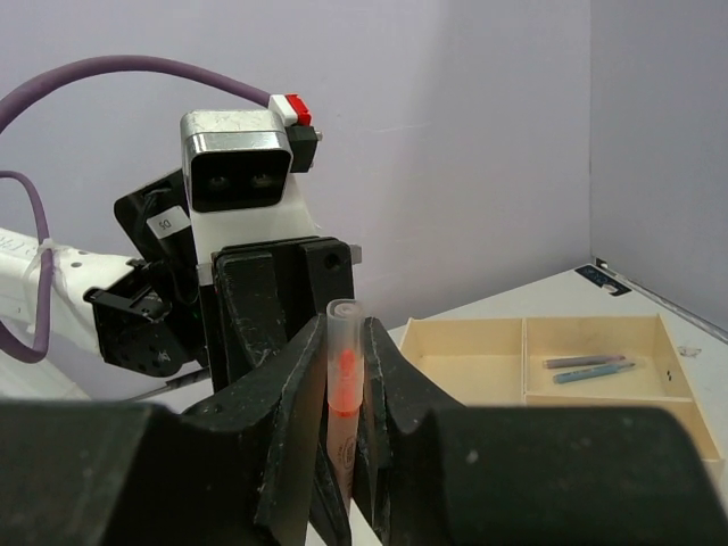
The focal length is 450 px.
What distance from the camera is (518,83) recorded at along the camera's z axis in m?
0.702

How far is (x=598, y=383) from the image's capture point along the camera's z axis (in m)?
0.574

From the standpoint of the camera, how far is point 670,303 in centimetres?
69.4

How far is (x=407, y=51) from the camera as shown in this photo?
65.0cm

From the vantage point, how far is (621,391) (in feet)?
1.816

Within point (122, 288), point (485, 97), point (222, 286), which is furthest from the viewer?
point (485, 97)

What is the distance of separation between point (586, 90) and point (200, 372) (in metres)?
0.825

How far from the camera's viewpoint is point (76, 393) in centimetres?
42.0

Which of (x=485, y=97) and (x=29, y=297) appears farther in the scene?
(x=485, y=97)

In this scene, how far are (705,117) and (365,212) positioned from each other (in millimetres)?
479

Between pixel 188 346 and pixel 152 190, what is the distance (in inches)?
4.17

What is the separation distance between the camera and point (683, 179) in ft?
2.036

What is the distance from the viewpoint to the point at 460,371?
2.144ft

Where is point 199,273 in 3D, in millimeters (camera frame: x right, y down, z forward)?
(-73, -3, 198)

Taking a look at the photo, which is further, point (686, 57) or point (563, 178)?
point (563, 178)

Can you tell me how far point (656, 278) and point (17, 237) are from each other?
84.2 cm

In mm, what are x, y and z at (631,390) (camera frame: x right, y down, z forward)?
(335, 139, 552)

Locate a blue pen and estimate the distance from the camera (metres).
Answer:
[592, 373], 0.581 metres
